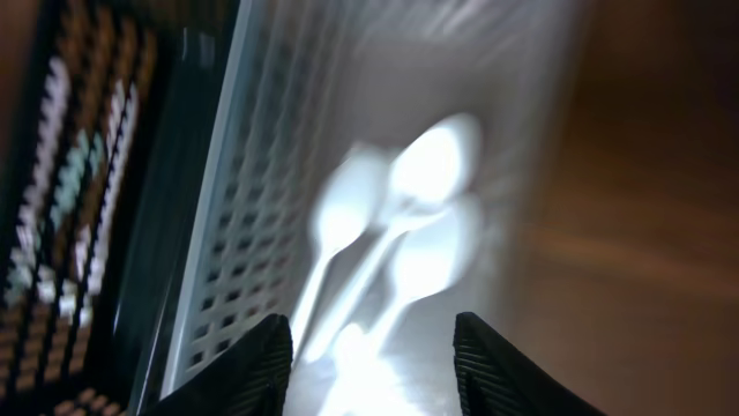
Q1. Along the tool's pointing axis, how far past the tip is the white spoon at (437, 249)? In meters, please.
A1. It's 0.103 m.

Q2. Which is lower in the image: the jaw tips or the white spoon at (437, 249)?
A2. In the image, the jaw tips appear lower than the white spoon at (437, 249).

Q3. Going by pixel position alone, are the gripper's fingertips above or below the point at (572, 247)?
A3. In the image, the gripper's fingertips are below the point at (572, 247).

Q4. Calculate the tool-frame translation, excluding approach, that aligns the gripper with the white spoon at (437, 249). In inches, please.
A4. The gripper should go 1.5 in right and 1.3 in down.

